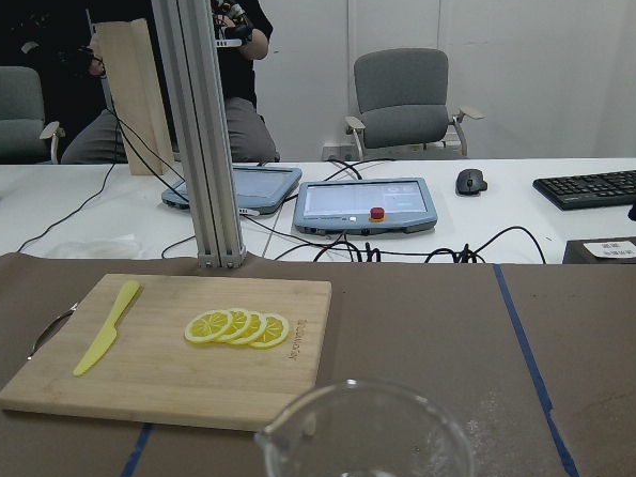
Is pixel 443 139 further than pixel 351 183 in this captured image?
Yes

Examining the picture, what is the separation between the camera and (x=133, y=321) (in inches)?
24.17

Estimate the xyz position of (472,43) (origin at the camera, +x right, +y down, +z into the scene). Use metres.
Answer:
(0.731, -0.920, 2.333)

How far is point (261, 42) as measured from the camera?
1.63 metres

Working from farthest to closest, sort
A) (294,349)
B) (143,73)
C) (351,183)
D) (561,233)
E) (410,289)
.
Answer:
(143,73) > (351,183) > (561,233) > (410,289) > (294,349)

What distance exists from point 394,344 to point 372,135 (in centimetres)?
176.3

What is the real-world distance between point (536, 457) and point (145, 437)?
0.37 meters

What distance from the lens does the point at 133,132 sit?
51.98 inches

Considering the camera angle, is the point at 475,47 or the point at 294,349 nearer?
the point at 294,349

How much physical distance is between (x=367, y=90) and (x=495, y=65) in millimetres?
663

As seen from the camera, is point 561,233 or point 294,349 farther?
point 561,233

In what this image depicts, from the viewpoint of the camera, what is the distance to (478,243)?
0.97 m

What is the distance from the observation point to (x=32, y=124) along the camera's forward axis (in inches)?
94.48

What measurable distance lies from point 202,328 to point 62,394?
6.23 inches

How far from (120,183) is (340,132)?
1.46m

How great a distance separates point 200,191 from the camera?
0.67m

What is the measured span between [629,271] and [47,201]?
126.5 centimetres

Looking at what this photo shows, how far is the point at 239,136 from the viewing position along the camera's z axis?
1497 mm

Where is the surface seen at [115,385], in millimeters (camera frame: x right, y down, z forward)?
(-214, 156, 523)

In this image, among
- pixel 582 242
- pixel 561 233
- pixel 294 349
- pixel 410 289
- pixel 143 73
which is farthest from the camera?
pixel 143 73

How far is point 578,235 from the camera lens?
0.98m

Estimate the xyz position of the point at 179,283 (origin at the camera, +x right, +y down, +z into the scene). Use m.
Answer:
(-0.192, 0.063, 0.682)

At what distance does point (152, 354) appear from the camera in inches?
22.07
